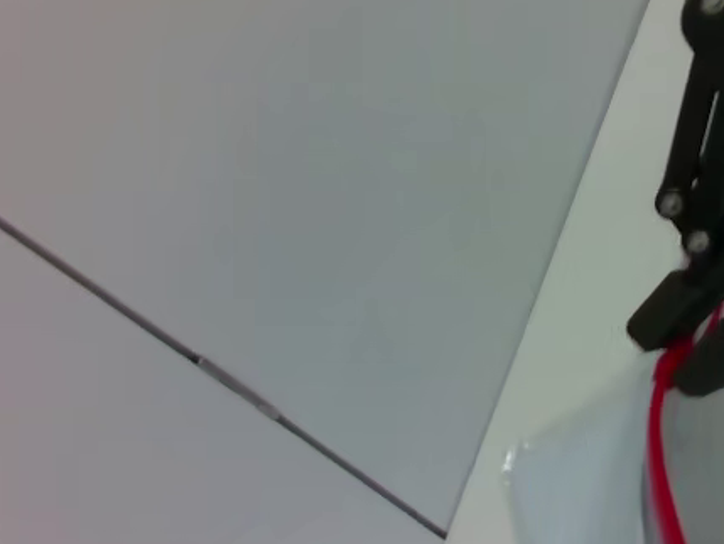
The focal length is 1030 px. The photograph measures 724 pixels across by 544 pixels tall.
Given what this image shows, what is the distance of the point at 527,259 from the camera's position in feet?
1.751

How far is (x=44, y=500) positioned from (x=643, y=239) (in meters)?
0.305

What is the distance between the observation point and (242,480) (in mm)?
411

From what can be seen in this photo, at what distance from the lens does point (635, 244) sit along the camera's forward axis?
511 millimetres

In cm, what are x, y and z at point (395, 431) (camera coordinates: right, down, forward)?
(1.5, 7.3, 46.6)

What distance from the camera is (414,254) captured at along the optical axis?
479mm

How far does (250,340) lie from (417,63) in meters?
0.161

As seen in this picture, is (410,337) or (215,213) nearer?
(215,213)

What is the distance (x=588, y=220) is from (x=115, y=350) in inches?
10.81

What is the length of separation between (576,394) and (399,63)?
176 millimetres

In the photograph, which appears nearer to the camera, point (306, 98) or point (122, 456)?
point (122, 456)

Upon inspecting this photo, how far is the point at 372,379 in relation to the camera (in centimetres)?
45.8

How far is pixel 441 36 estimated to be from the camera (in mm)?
497

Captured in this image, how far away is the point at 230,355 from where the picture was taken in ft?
1.341

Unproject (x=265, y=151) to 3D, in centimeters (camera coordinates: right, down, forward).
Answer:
(-3.9, -5.0, 42.4)

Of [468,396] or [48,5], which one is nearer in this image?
[48,5]

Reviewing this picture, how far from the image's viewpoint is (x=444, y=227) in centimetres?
49.3

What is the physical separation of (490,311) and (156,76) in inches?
8.19

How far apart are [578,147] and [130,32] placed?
27.6cm

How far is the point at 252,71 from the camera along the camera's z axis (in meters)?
0.421

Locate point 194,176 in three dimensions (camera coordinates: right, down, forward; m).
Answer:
(-0.064, -0.037, 0.401)

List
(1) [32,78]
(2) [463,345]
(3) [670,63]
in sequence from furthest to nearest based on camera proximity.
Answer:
(3) [670,63] → (2) [463,345] → (1) [32,78]

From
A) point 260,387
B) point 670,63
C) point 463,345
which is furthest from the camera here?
point 670,63
